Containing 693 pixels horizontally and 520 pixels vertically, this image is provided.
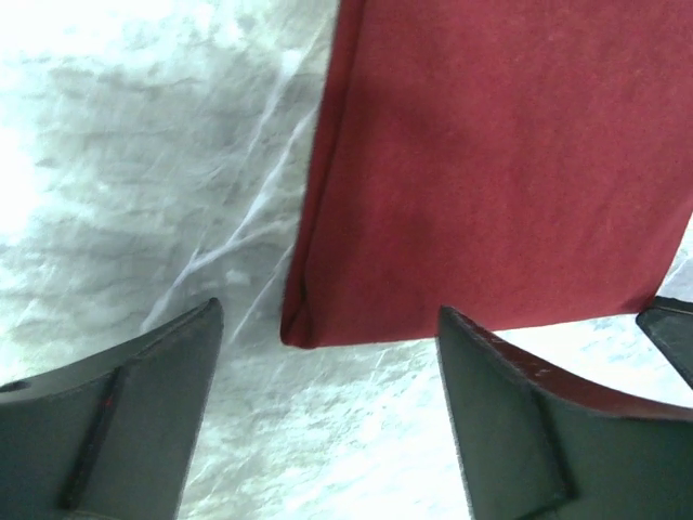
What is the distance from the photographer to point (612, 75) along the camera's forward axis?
0.18 meters

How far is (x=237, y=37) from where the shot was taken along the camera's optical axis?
121 mm

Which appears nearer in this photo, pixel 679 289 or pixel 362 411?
pixel 362 411

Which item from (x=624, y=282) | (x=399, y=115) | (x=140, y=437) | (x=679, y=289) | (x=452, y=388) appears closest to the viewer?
(x=140, y=437)

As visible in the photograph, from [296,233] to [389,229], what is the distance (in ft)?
0.12

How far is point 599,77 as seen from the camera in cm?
17.8

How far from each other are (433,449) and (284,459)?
3.94 inches

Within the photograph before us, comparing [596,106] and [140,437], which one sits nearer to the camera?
[140,437]

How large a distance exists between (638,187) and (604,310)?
7.5cm

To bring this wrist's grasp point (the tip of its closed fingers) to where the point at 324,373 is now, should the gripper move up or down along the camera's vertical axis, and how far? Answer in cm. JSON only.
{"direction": "down", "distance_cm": 3.2}

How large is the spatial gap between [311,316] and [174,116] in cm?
8.6

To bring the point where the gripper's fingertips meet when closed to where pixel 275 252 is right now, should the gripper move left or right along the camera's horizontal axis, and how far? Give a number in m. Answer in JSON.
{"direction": "left", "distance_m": 0.019}

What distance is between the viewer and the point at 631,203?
0.716 ft

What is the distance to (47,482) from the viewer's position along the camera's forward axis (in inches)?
2.56

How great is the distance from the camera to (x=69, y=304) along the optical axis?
0.430ft

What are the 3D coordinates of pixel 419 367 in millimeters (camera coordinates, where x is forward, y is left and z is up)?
(217, -38, -54)

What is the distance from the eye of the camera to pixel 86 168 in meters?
0.12

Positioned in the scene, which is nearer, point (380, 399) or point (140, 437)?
point (140, 437)

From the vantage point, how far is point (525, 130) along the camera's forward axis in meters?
0.17

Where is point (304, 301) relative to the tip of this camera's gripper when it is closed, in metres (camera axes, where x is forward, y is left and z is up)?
(0.016, 0.010, 0.003)

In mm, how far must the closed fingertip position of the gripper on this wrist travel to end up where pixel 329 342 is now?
31

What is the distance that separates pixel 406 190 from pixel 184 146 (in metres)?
0.08

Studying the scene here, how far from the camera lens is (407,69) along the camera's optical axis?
0.14 meters

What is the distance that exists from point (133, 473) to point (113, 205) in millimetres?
76

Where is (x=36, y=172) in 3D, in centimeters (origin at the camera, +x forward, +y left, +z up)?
(11.4, 8.4, 2.4)

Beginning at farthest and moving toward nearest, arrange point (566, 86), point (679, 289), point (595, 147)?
point (679, 289) > point (595, 147) > point (566, 86)

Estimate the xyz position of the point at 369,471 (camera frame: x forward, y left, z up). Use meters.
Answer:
(0.235, -0.014, -0.117)
